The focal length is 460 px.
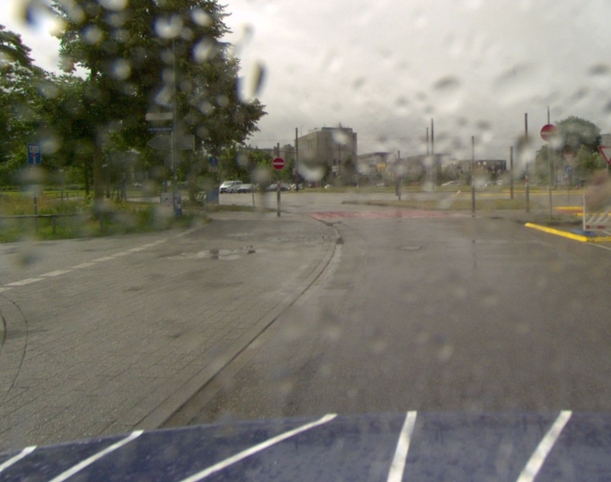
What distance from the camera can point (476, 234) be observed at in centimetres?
1276

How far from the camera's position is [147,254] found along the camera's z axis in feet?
39.0

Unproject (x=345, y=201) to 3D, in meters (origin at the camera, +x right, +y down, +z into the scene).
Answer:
(3.10, -2.75, 32.24)

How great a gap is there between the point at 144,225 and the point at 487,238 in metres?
12.2

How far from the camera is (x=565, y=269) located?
7545 mm

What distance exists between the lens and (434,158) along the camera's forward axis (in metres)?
52.4

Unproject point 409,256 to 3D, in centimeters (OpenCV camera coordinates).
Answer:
(233, 34, 978)

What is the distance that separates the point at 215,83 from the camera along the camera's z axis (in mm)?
28174

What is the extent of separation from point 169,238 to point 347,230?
5322 millimetres

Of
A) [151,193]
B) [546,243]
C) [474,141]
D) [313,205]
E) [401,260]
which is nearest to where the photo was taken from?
[401,260]

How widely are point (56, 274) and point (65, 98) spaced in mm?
9314

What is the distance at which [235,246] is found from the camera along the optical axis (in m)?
12.7

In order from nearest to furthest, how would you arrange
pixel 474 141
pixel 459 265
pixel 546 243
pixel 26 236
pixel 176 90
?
pixel 459 265 → pixel 546 243 → pixel 26 236 → pixel 474 141 → pixel 176 90

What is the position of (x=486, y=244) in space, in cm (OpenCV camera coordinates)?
(467, 12, 1104)

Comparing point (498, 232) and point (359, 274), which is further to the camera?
point (498, 232)

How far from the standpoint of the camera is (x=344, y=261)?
32.3 feet

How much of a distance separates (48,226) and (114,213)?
225 centimetres

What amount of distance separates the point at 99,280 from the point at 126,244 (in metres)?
5.56

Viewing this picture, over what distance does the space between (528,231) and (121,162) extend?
33071 millimetres

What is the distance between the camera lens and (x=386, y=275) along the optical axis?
817cm

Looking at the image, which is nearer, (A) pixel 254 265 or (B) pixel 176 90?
(A) pixel 254 265

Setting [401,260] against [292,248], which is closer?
[401,260]

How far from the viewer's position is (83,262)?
1107 cm
